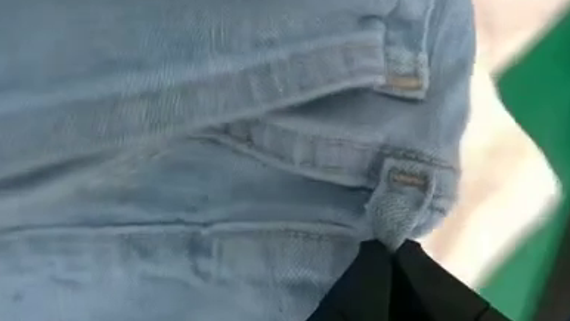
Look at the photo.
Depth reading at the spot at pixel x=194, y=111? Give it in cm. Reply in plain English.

I'd say 15 centimeters.

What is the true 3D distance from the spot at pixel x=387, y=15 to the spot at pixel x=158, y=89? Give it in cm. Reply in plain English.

7 centimeters or so.

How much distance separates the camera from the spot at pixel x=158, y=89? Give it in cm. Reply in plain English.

That's 15 centimeters.

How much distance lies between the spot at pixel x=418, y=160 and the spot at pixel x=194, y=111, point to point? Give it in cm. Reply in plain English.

That's roughly 7 centimeters.

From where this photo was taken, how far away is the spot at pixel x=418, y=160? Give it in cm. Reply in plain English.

13 centimeters.

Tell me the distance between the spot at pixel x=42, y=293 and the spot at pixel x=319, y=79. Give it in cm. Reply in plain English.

About 11 centimeters apart.

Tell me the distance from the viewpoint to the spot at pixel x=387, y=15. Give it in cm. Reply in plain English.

It's about 14 centimeters away.

